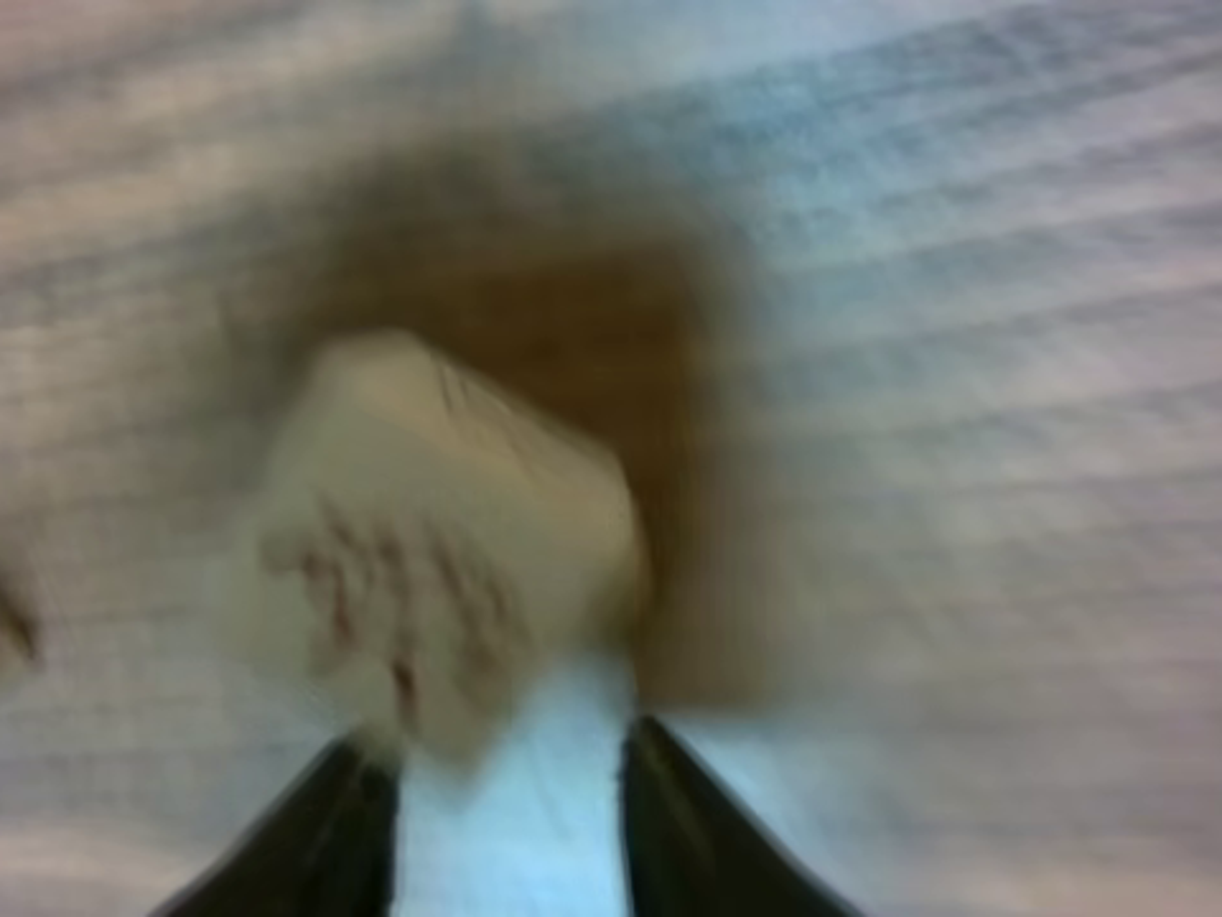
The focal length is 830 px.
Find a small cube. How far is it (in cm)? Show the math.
Position in the image: (436, 559)
Endpoints: (269, 467), (574, 646)
Size in pixels = √((574 − 269)² + (646 − 467)²) = 354 px
Real size ≈ 3.1 cm
Distance = focal length × real size ÷ size in pixels = 830 × 3.1 ÷ 354 = 7.3 cm
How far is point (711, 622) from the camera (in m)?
0.10
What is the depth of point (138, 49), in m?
0.09
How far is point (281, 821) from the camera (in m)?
0.07
